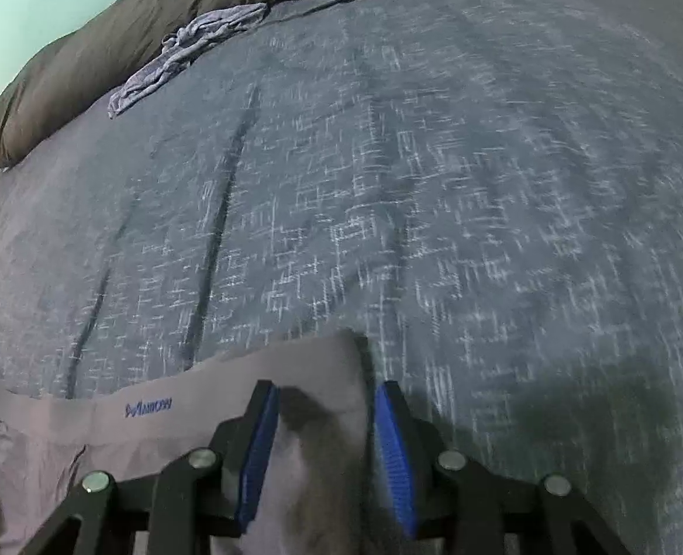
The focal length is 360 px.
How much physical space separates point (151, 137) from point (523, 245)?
38.6 centimetres

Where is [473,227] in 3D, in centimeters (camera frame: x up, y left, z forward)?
(2.4, -6.2, 16.1)

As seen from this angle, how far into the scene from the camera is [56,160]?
1.654 ft

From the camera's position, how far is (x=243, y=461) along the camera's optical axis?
75 mm

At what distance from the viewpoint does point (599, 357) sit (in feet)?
0.374

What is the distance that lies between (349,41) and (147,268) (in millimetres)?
299

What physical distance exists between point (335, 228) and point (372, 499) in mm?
129

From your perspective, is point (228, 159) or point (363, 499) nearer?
point (363, 499)

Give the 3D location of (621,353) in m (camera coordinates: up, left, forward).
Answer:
(-0.028, -0.113, 0.111)

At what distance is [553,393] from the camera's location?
115 millimetres

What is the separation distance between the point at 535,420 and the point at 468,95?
8.07 inches

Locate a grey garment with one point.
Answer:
(223, 413)

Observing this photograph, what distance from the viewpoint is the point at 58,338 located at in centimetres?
22.1

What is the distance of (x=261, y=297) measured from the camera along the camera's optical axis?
17.7 centimetres

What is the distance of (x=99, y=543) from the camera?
43 mm

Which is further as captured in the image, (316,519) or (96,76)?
(96,76)

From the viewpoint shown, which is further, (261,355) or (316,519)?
(261,355)

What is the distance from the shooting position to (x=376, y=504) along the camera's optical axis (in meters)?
0.113
